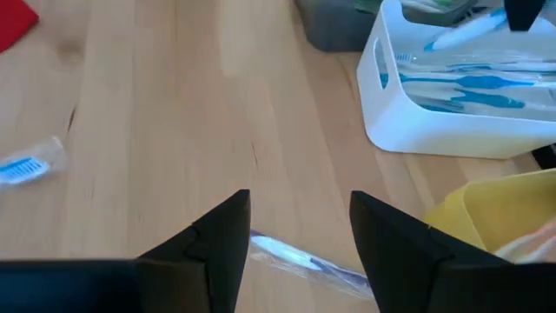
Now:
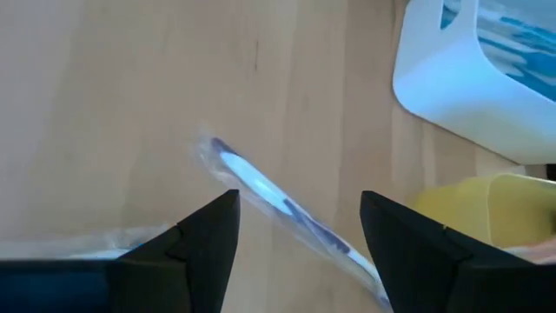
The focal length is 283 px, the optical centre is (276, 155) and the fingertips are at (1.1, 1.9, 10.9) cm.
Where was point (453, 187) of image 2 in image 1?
[443, 205]
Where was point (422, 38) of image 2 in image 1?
[374, 98]
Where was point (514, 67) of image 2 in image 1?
[455, 90]
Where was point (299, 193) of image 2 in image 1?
[321, 249]
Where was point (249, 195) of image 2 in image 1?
[283, 264]
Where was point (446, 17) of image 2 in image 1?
[383, 79]
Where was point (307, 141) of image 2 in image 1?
[314, 204]
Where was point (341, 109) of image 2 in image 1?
[333, 168]
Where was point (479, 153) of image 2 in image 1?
[462, 163]
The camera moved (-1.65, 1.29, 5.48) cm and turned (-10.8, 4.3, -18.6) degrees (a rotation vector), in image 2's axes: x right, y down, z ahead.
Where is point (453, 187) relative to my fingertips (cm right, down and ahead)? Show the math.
Match in image 1: (443, 205)
Lens distortion: small
Corrected for the turn = (443, 205) rotated by (10.8, -4.3, 18.6) degrees = (397, 195)
Disparity in x = 397 - 453 = -56 px
Pixels from centre = 397 - 276 = 121 px
Depth = (focal length × move right - pixels from centre × move ahead) / disparity = (283 × (-1.65) - 121 × 5.48) / (-56) = (-466.95 - 663.08) / (-56) = -1130.03 / (-56) = 20.2 cm
Right of the camera ≈ 12.8 cm
Down from the camera ≈ 2.3 cm
From the fingertips = (right, down, depth) - fingertips = (12.8, 2.3, 20.2) - (1.1, 1.9, 10.9) = (11.7, 0.4, 9.3) cm
Between the fingers? no
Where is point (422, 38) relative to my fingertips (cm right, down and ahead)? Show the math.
Match in image 1: (374, 98)
Lens distortion: small
Corrected for the turn = (374, 98) rotated by (10.8, -4.3, 18.6) degrees = (377, 75)
Disparity in x = 377 - 422 = -45 px
Pixels from centre = 377 - 276 = 101 px
Depth = (focal length × move right - pixels from centre × move ahead) / disparity = (283 × (-1.65) - 101 × 5.48) / (-45) = (-466.95 - 553.48) / (-45) = -1020.43 / (-45) = 22.7 cm
Right of the camera = (x - centre x) × depth / focal length = (422 - 276) × 22.7 / 283 = 11.7 cm
Down from the camera = (y - centre y) × depth / focal length = (38 - 155) × 22.7 / 283 = -9.4 cm
From the fingertips = (right, down, depth) - fingertips = (11.7, -9.4, 22.7) - (1.1, 1.9, 10.9) = (10.6, -11.3, 11.8) cm
Between the fingers? no
